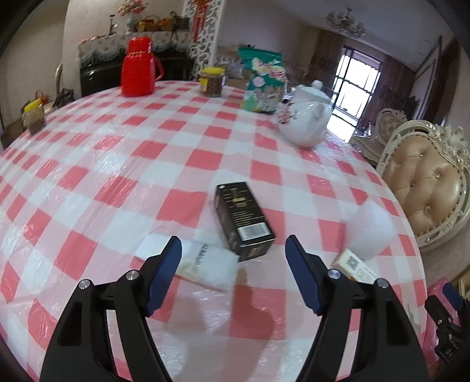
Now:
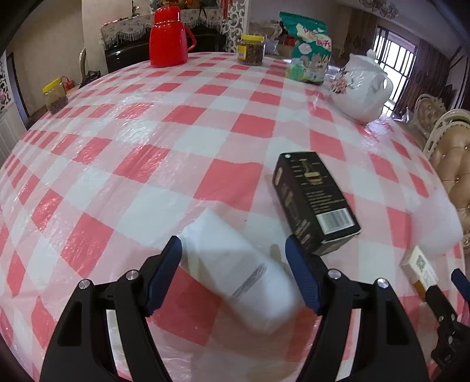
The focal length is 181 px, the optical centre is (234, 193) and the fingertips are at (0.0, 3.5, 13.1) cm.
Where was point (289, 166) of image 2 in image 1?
[222, 194]
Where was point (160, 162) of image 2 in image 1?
[130, 191]
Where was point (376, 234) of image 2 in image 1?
[306, 242]
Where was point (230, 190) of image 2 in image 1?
[182, 213]
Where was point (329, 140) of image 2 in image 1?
[269, 167]
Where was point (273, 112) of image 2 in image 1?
[222, 145]
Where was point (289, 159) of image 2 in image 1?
[222, 189]
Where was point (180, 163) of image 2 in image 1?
[145, 192]
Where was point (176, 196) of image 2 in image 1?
[144, 218]
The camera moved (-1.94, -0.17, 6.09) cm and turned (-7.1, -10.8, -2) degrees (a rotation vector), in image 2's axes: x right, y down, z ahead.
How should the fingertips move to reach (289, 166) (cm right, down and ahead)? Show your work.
Same point in image 1: (222, 194)
Lens distortion: too large to triangulate
Estimated depth: about 14.0 cm
Right of the camera = (x - centre x) * depth / focal length = (289 - 234) * 14.0 / 181 = 4.3 cm
Down from the camera = (y - centre y) * depth / focal length = (166 - 193) * 14.0 / 181 = -2.1 cm
From the fingertips = (right, down, depth) - fingertips = (4.3, -2.1, 14.0) - (0.0, 3.5, 13.1) = (4.3, -5.6, 0.9) cm
Would closing now pinch that exact spot? no
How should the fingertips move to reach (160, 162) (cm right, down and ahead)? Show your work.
Same point in image 1: (130, 191)
Lens distortion: too large to triangulate
Estimated depth: about 19.2 cm
Right of the camera: about -8.4 cm
Down from the camera: about -3.5 cm
From the fingertips = (right, down, depth) - fingertips = (-8.4, -3.5, 19.2) - (0.0, 3.5, 13.1) = (-8.4, -7.0, 6.1) cm
Would closing now pinch that exact spot? no
